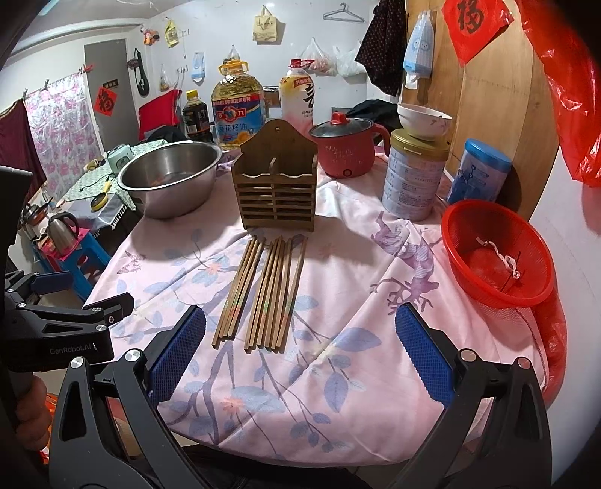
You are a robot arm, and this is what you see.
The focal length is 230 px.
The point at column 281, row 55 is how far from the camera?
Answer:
Depth: 191.0 cm.
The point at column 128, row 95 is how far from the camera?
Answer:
Depth: 194.2 cm.
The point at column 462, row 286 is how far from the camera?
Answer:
Depth: 31.1 cm.
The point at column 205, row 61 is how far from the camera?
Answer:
Depth: 192.3 cm.
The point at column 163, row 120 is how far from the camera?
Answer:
Depth: 212.6 cm.
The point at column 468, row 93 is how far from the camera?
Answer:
Depth: 47.0 cm.
